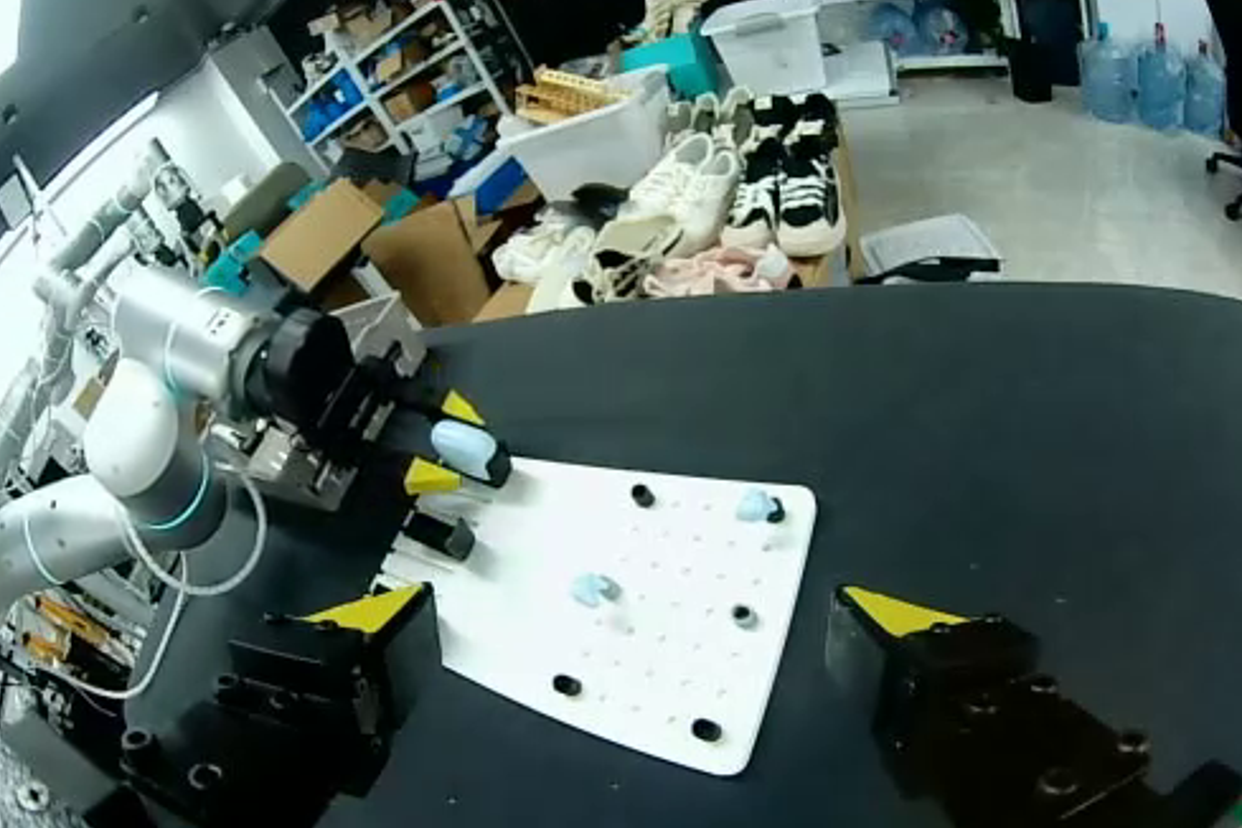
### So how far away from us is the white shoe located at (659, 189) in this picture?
About 37.6 inches

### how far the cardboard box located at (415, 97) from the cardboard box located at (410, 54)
About 15.9 inches

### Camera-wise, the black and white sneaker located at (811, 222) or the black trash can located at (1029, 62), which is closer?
The black and white sneaker

